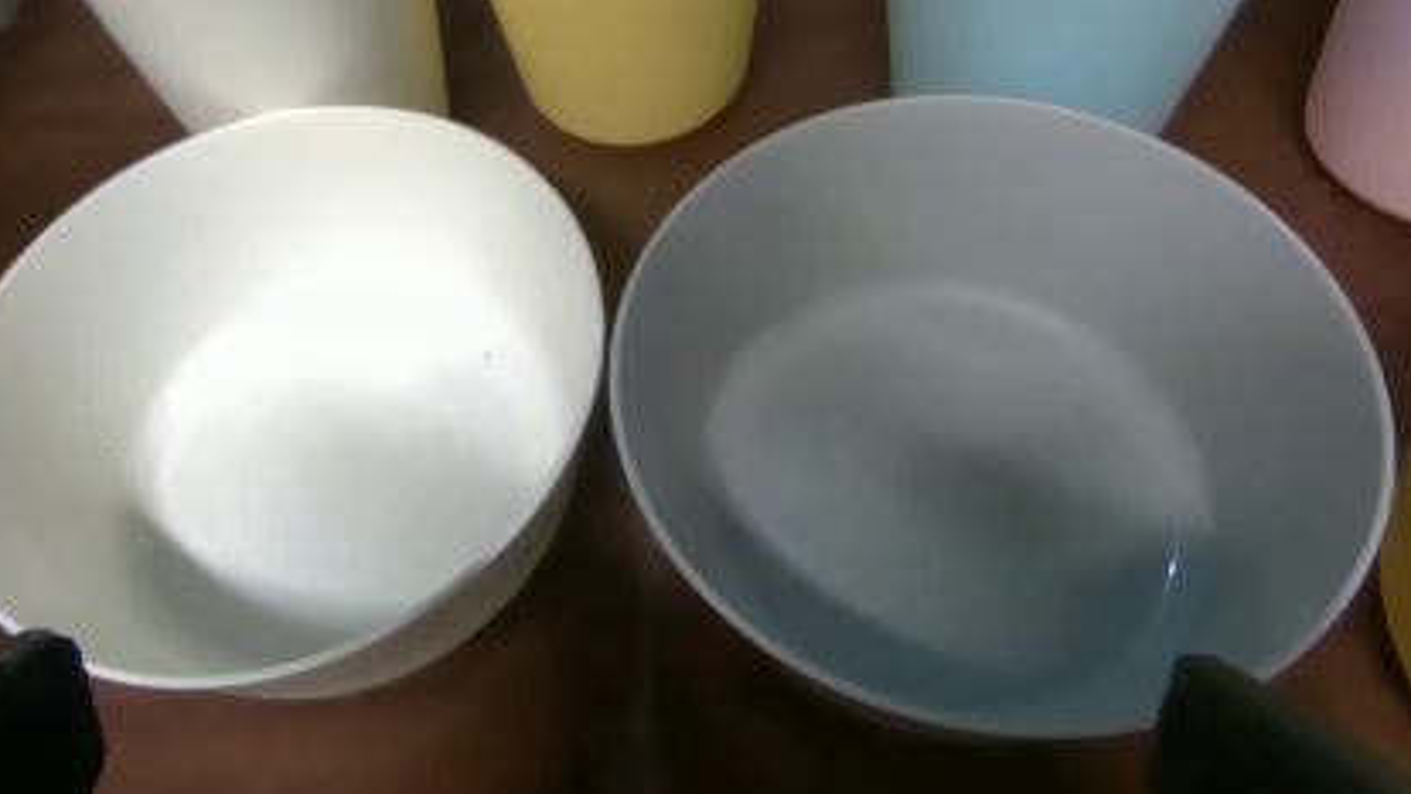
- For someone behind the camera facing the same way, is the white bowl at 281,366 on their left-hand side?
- Yes.
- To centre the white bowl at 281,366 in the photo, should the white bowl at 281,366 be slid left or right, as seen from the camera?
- Right.
